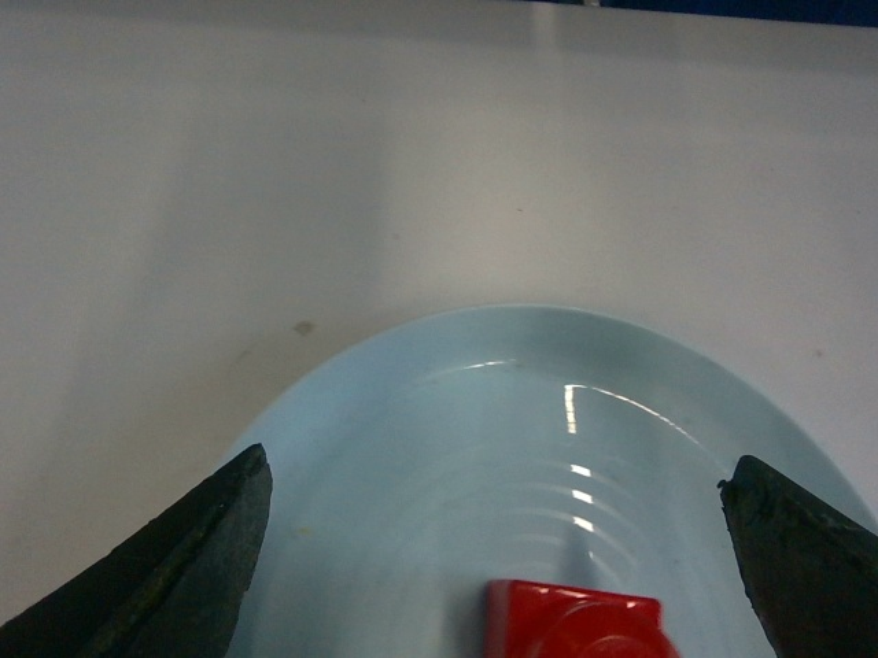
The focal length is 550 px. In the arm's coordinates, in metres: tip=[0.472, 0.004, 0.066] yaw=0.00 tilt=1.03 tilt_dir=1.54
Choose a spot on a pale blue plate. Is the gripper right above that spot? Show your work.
Pale blue plate: pixel (473, 446)
Going straight down, the gripper lands at: (474, 520)
Offset right in the picture ≈ 0.000 m
Offset up in the picture ≈ 0.020 m
Picture right, in the arm's axes = (cos(yaw), sin(yaw)) = (cos(0.00), sin(0.00)) = (1.000, 0.000)
Picture up, in the arm's axes = (-sin(yaw), cos(yaw)) = (0.000, 1.000)
Move = offset right × picture right + offset up × picture up = 0.000 × (1.000, 0.000) + 0.020 × (0.000, 1.000) = (0.000, 0.020) m
New position = tip + move = (0.472, 0.004) + (0.000, 0.020) = (0.472, 0.024) m
Length of the move = √(0.000² + 0.020²) = 0.02000 m
Lined up (within 0.02 m)? 0.02000 ≥ 0.02, so no
